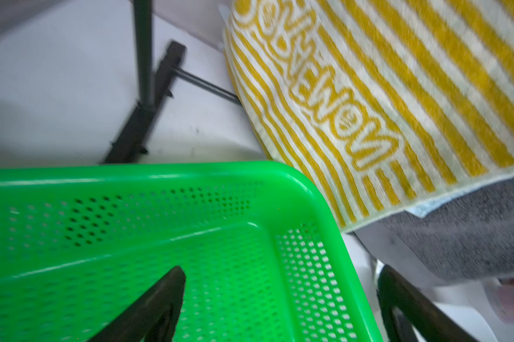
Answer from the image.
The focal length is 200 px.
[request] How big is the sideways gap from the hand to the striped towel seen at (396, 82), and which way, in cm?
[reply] right 10.0
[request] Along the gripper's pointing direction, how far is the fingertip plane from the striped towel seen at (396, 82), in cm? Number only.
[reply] 11.9
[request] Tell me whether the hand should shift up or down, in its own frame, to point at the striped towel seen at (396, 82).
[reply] up
